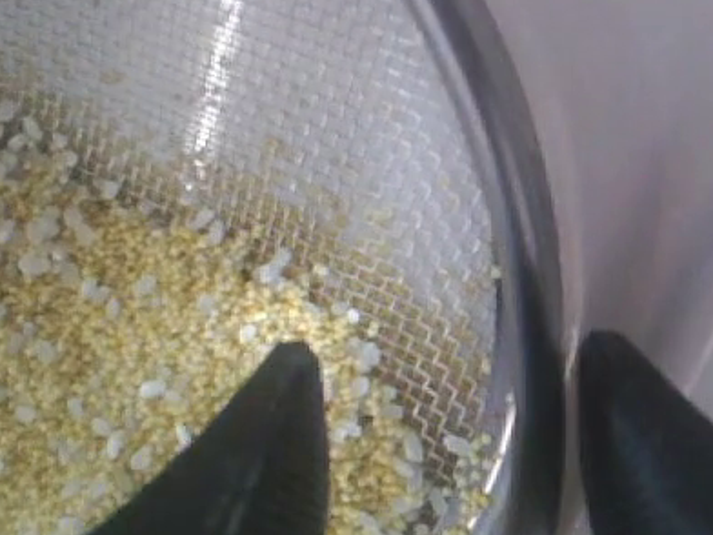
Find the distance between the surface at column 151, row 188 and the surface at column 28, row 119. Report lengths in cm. The distance is about 2.6 centimetres.
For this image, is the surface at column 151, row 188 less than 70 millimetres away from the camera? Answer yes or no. No.
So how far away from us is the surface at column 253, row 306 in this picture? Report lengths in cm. I'd estimate 15.6 centimetres.
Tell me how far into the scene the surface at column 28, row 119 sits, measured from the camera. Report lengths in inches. The surface at column 28, row 119 sits about 6.5 inches away.
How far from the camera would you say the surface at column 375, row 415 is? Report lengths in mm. Looks like 153 millimetres.
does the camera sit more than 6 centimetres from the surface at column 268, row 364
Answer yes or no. Yes.
